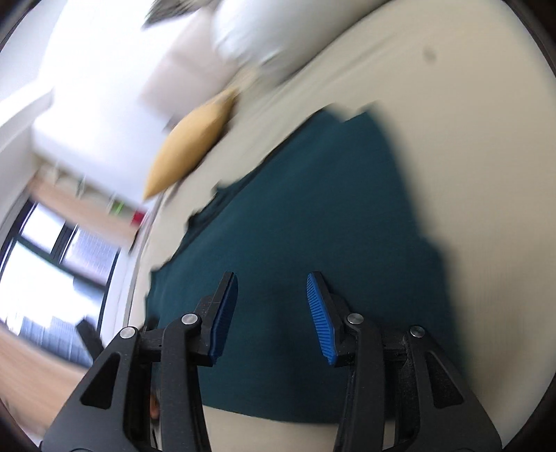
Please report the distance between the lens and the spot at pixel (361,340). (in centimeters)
About 6.7 centimeters.

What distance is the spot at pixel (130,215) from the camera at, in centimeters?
About 247.3 centimeters.

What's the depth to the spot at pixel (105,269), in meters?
About 2.264 meters.

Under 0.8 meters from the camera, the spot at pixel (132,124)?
No.

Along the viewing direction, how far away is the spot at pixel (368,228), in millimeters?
About 119 millimeters.

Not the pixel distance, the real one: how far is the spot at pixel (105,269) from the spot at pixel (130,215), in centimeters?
About 85.1 centimeters.

